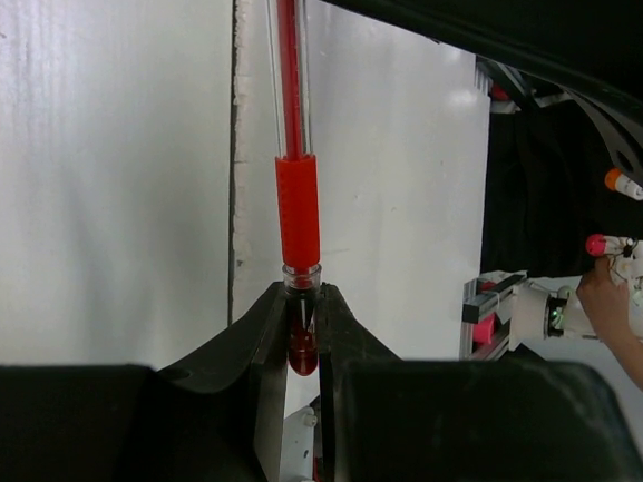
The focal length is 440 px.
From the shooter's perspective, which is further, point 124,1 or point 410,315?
point 410,315

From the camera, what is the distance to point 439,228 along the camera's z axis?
601 millimetres

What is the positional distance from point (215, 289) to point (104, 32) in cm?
15.4

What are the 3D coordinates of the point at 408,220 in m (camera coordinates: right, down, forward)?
(0.102, -0.023, 0.511)

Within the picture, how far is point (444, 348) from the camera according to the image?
658mm

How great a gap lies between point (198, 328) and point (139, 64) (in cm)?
15.4

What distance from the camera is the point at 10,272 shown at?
0.183 m

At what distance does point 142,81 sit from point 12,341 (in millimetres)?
138

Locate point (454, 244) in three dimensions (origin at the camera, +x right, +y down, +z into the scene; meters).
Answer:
(0.200, 0.005, 0.657)

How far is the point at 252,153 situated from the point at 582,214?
795 millimetres

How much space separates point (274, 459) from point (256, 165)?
0.715 ft

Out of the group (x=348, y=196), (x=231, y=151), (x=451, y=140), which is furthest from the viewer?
(x=451, y=140)

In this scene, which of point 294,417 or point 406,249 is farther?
point 406,249

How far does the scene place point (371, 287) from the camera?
447 millimetres

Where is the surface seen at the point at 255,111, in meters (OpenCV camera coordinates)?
(-0.044, -0.086, 0.291)

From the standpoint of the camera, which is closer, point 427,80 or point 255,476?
point 255,476

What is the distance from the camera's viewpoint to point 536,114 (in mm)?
914

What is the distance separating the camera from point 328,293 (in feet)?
0.431

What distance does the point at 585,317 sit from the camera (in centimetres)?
91.4

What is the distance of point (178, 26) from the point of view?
0.242 metres

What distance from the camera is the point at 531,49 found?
8.8 centimetres

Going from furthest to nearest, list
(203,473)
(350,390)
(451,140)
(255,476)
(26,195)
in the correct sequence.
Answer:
(451,140)
(26,195)
(255,476)
(203,473)
(350,390)

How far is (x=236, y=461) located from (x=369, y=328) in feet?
1.295
